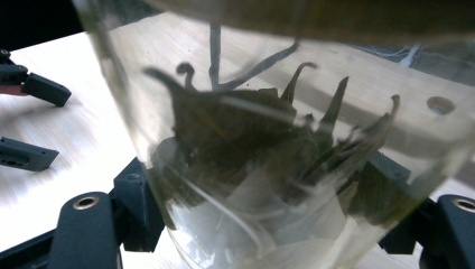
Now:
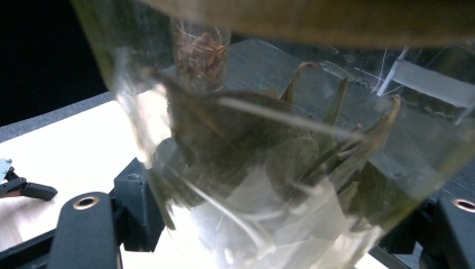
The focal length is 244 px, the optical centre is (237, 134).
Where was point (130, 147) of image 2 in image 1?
[159, 56]
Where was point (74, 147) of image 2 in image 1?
[90, 57]
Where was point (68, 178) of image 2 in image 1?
[85, 86]
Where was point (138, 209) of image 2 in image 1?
on the gripper
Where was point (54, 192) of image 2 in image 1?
[66, 92]
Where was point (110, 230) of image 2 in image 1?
on the gripper
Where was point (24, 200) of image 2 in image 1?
[29, 106]
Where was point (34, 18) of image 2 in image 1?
out of view
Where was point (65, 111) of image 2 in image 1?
hidden
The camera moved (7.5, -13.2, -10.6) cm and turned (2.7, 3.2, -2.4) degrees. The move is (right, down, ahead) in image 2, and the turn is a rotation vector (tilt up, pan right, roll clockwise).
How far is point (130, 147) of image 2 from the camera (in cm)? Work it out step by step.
Match in image 1: (159, 56)
Lens distortion: small
Corrected for the turn = (159, 56) rotated by (-2.7, -3.2, 2.4) degrees = (148, 64)
Shift in y = 64 - 147 = -83 px
Pixels from centre = 64 - 134 = -70 px
Depth = (focal length · move down - pixels from centre · move ahead) / shift = (244 · (-13.2) - (-70) · (-10.6)) / (-83) = (-3220.8 - 742) / (-83) = -3962.8 / (-83) = 47.7 cm
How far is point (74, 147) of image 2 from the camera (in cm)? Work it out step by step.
Match in image 1: (90, 57)
Lens distortion: small
Corrected for the turn = (90, 57) rotated by (-2.7, -3.2, 2.4) degrees = (76, 61)
Shift in y = 61 - 147 = -86 px
Pixels from centre = 61 - 134 = -73 px
Depth = (focal length · move down - pixels from centre · move ahead) / shift = (244 · (-13.2) - (-73) · (-10.6)) / (-86) = (-3220.8 - 773.8) / (-86) = -3994.6 / (-86) = 46.4 cm
